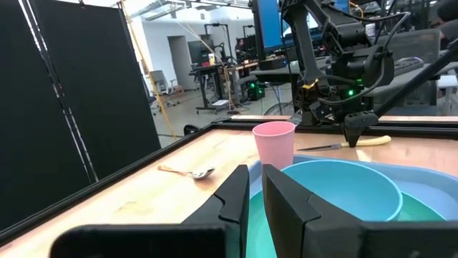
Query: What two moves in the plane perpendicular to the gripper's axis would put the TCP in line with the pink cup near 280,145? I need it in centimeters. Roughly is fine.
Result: Right by 8cm, down by 12cm
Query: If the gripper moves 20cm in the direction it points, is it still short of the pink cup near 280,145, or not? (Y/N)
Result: Y
